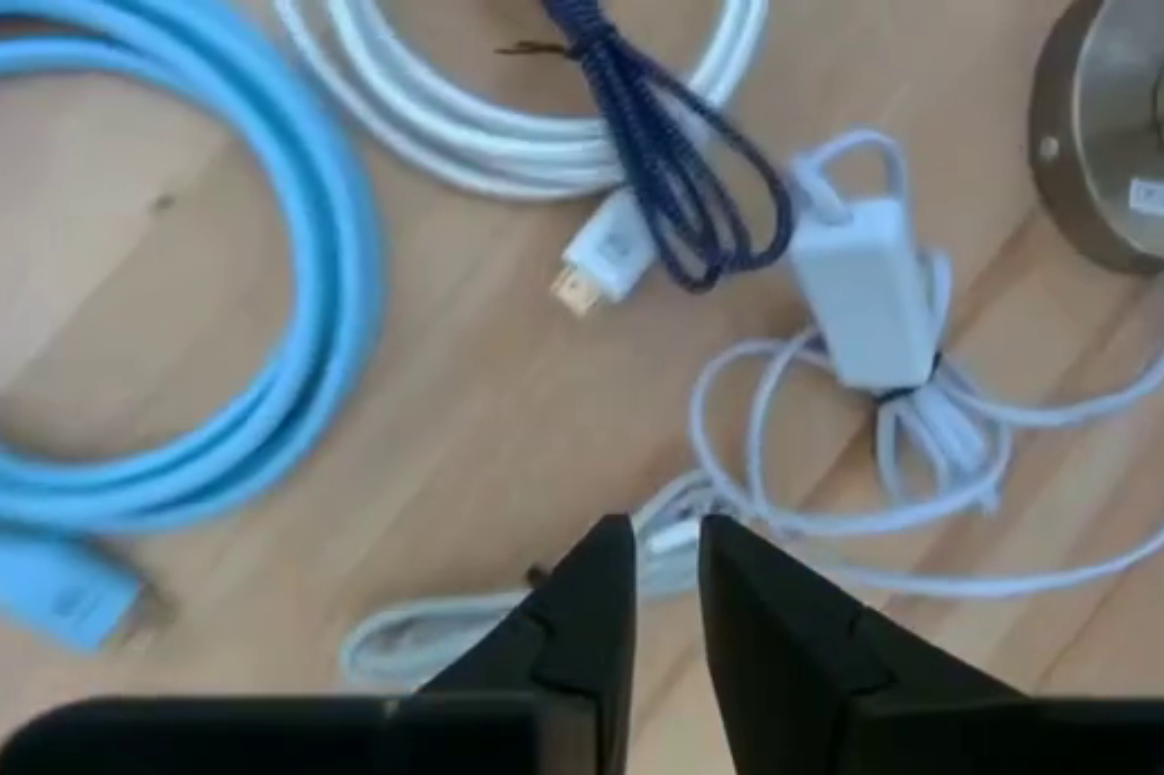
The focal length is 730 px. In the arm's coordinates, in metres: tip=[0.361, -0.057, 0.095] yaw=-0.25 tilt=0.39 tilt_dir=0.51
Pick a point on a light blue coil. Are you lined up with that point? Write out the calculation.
Light blue coil: pixel (117, 293)
Going straight down, the gripper lands at: (532, 453)
Error right in the picture ≈ -0.101 m
Error up in the picture ≈ 0.043 m
Picture right, in the arm's axes = (cos(yaw), sin(yaw)) = (cos(-0.25), sin(-0.25)) = (0.969, -0.247)
Picture up, in the arm's axes = (-sin(yaw), cos(yaw)) = (0.247, 0.969)
Move = error right × picture right + error up × picture up = -0.101 × (0.969, -0.247) + 0.043 × (0.247, 0.969) = (-0.087, 0.067) m
Target = tip + move = (0.361, -0.057) + (-0.087, 0.067) = (0.274, 0.010) m
Distance to move = √((-0.087)² + 0.067²) = 0.110 m
Lined up (within 0.02 m)? 0.110 ≥ 0.02, so no
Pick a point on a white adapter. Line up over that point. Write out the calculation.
White adapter: pixel (857, 257)
Going straight down, the gripper lands at: (532, 453)
Error right in the picture ≈ 0.067 m
Error up in the picture ≈ 0.050 m
Picture right, in the arm's axes = (cos(yaw), sin(yaw)) = (cos(-0.25), sin(-0.25)) = (0.969, -0.247)
Picture up, in the arm's axes = (-sin(yaw), cos(yaw)) = (0.247, 0.969)
Move = error right × picture right + error up × picture up = 0.067 × (0.969, -0.247) + 0.050 × (0.247, 0.969) = (0.077, 0.032) m
Target = tip + move = (0.361, -0.057) + (0.077, 0.032) = (0.438, -0.025) m
Distance to move = √(0.077² + 0.032²) = 0.083 m
Lined up before moving (within 0.02 m)? 0.083 ≥ 0.02, so no
